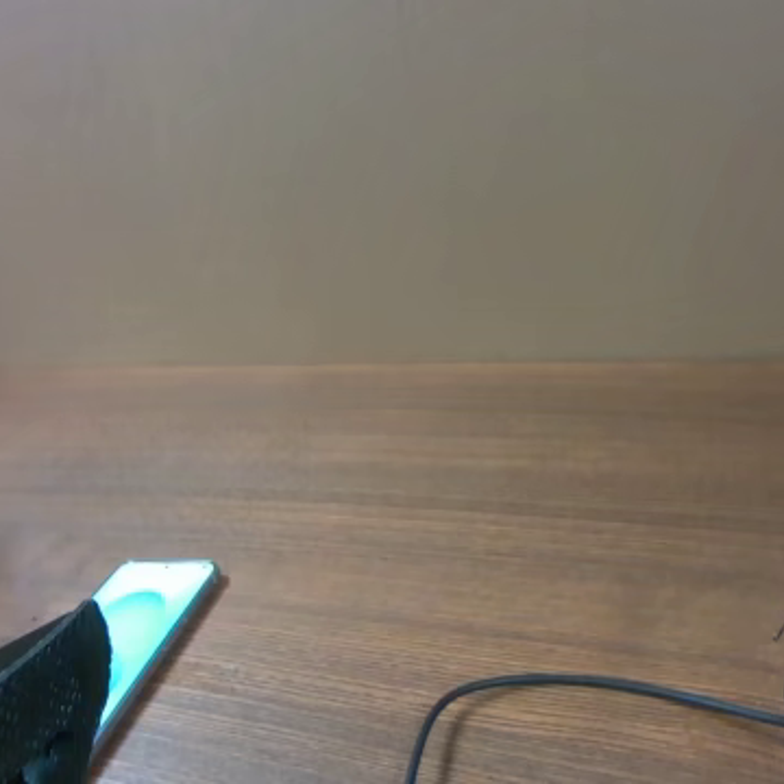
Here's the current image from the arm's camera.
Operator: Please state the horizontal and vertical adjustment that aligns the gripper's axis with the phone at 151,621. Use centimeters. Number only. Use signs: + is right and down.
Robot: (-16.0, 19.6)
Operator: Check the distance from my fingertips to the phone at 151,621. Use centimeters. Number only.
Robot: 33.3
